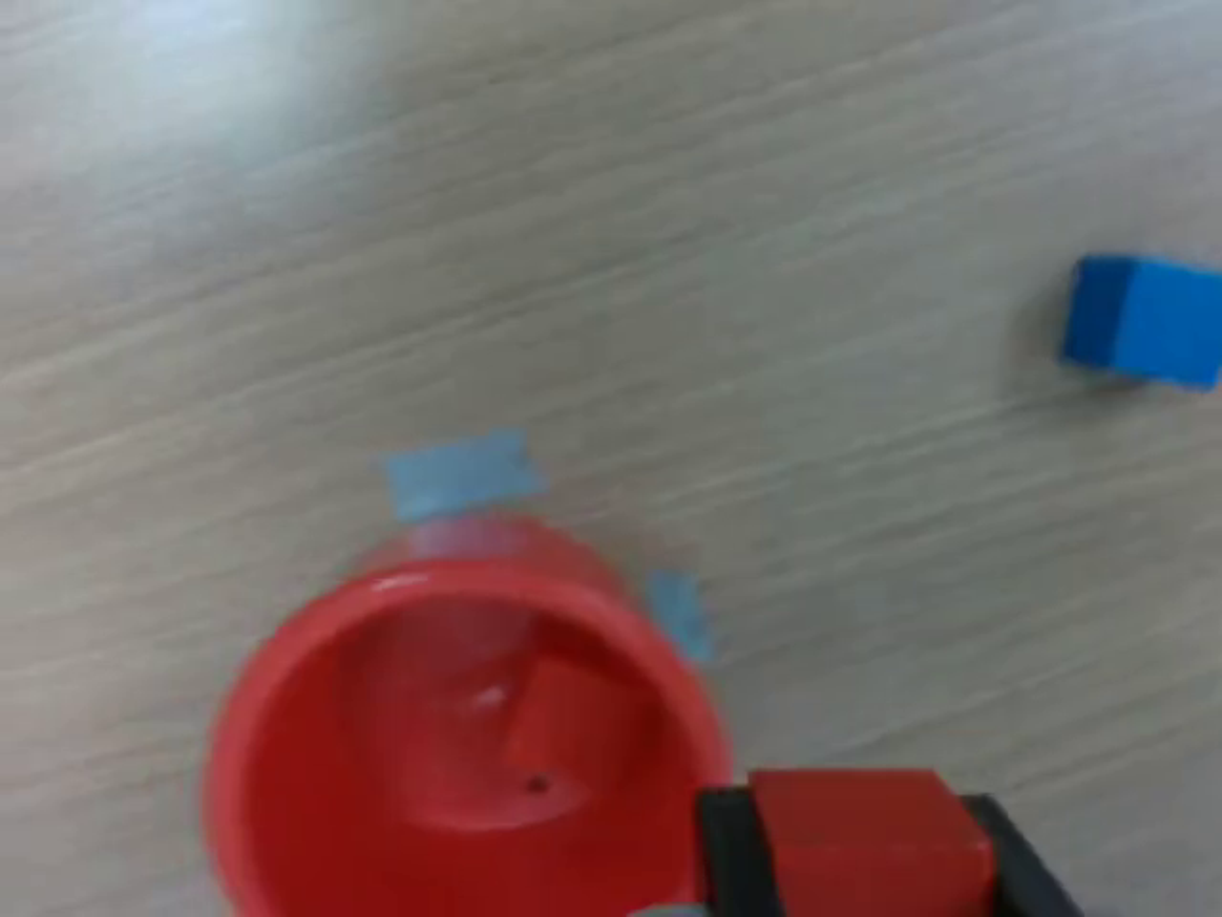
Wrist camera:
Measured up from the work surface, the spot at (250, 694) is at 74 mm.
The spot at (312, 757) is 32 mm above the work surface.
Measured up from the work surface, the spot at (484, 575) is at 72 mm.
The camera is 271 mm above the work surface.
